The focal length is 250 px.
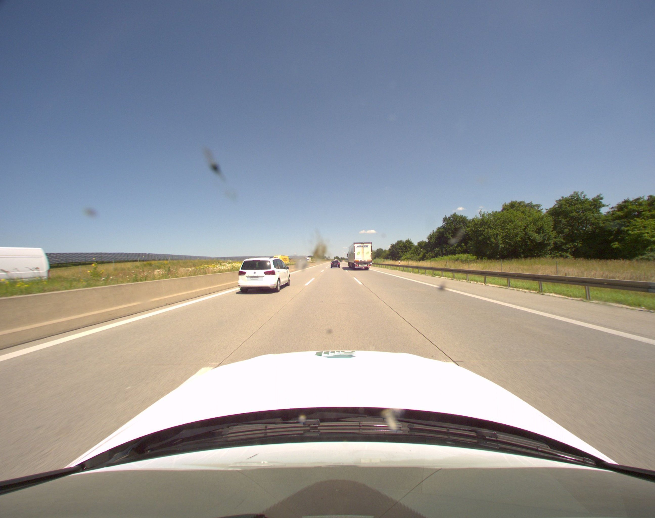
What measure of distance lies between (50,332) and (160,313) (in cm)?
219

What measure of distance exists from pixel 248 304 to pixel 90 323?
13.0 ft

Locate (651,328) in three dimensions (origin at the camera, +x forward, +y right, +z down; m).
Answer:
(5.02, 6.53, 1.44)

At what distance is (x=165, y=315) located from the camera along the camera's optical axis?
7006 millimetres

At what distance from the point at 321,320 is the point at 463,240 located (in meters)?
59.8

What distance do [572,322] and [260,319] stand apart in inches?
290

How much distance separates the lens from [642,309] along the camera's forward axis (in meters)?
6.96

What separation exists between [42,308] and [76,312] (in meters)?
0.68

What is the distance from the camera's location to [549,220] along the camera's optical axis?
106 ft

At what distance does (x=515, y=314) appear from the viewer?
6.50 metres

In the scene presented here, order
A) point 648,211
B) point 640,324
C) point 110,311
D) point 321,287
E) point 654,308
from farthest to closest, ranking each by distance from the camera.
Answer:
point 648,211, point 321,287, point 654,308, point 110,311, point 640,324

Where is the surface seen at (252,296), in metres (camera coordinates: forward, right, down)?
(10.45, -3.42, 1.64)

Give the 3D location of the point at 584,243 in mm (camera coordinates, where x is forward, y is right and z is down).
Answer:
(32280, 33238, -1840)

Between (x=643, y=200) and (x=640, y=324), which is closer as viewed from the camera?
(x=640, y=324)

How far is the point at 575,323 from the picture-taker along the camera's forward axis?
5544 mm

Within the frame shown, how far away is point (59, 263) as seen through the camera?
12533mm

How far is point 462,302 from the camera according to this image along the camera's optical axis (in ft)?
27.3

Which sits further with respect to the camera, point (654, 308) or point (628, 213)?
point (628, 213)

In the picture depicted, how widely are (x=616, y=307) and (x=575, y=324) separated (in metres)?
3.44

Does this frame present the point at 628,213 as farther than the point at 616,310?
Yes

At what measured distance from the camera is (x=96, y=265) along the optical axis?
9648 millimetres

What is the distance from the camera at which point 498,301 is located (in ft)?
27.6

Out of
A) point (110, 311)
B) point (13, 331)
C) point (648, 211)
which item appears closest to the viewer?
point (13, 331)
